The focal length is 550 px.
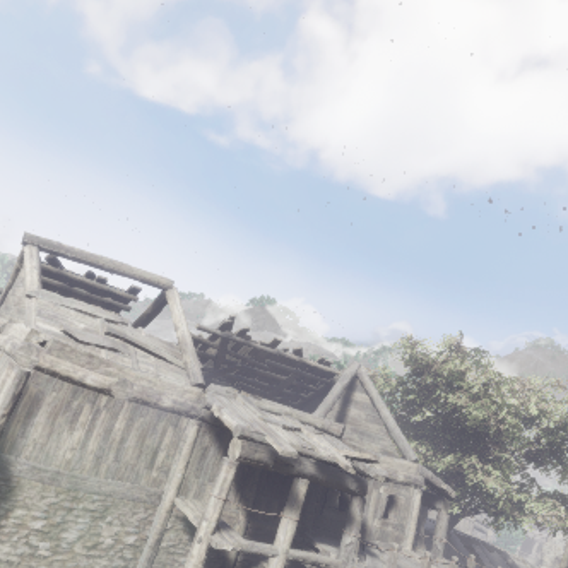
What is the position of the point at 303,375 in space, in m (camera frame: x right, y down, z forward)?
(0.73, 4.17, 23.84)

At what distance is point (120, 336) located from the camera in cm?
1448

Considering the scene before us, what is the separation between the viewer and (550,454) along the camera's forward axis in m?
26.6

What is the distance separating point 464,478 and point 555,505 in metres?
4.64

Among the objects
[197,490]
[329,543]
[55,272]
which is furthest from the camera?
[55,272]

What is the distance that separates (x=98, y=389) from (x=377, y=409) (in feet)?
40.2

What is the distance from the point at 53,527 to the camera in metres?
12.3

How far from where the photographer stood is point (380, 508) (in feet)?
60.7

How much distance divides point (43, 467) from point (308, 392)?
14734 mm

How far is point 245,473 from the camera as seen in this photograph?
609 inches

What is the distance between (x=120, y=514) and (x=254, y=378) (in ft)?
36.4

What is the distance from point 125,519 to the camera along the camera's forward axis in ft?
43.8

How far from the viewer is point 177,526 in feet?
46.5

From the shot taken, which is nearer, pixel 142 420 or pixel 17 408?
pixel 17 408

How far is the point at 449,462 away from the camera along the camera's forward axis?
81.9ft

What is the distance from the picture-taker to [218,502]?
12.5 metres

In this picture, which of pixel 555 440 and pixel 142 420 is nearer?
pixel 142 420

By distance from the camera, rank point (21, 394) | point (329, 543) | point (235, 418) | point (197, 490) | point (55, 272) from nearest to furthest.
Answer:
point (21, 394) < point (235, 418) < point (197, 490) < point (329, 543) < point (55, 272)

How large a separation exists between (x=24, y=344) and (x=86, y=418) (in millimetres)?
2373

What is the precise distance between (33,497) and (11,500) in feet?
1.62

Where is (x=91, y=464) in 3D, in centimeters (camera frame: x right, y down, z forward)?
(-485, 458, 1290)

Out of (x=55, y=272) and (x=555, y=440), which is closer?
(x=55, y=272)

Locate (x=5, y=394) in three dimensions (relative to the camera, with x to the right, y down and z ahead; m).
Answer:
(-6.36, 2.57, 11.70)
